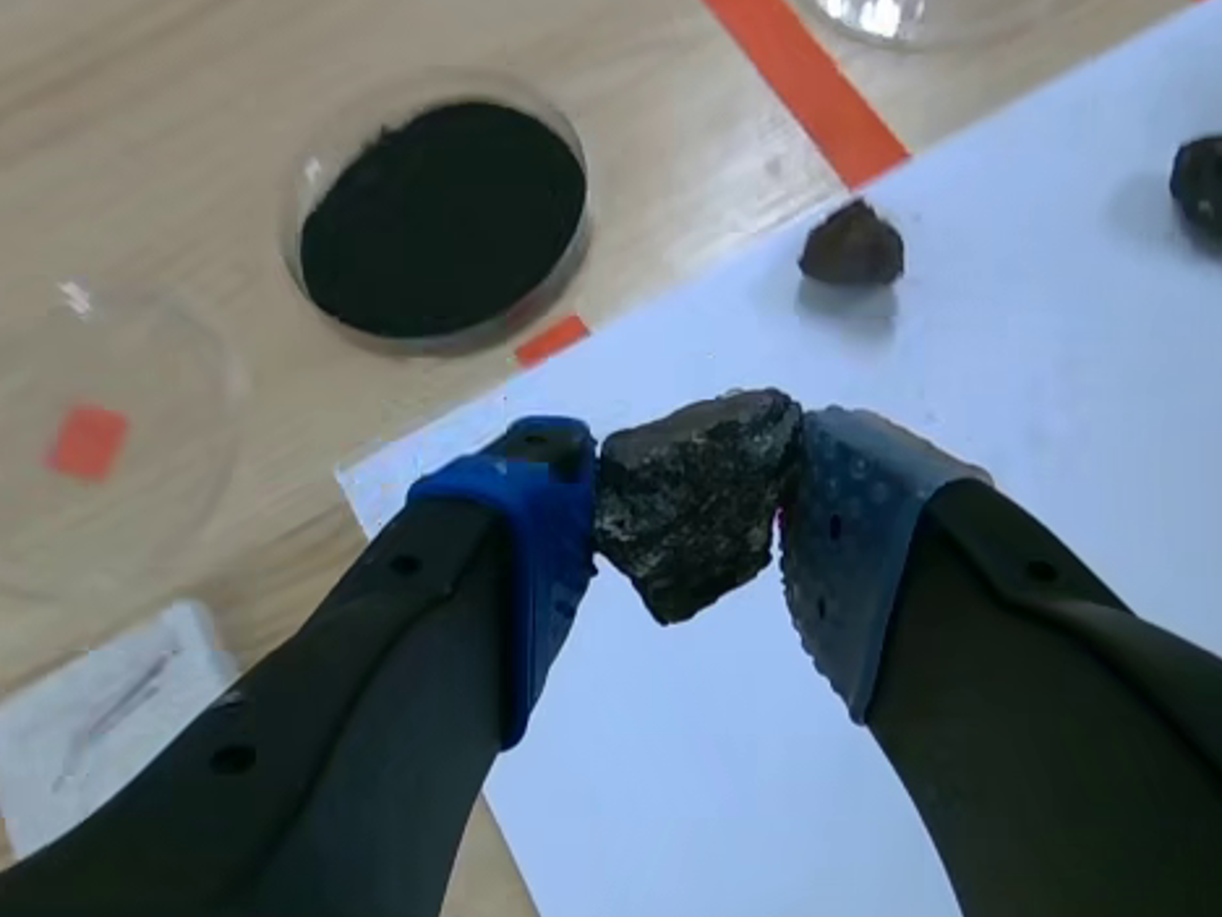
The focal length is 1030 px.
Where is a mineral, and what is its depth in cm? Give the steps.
Location: (701, 489)
Edge pixels: (687, 616), (701, 403)
Span in pixels = √((701 − 687)² + (616 − 403)²) = 213 px
True span ≈ 2.9 cm
Distance from the camera = focal length × true span ÷ span in pixels = 1030 × 2.9 ÷ 213 = 14.0 cm
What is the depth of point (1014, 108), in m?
0.284
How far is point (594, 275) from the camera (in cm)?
28.4
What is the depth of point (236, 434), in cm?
28.2
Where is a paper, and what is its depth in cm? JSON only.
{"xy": [1113, 416], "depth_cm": 25.2}
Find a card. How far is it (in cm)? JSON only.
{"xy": [108, 717], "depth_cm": 24.5}
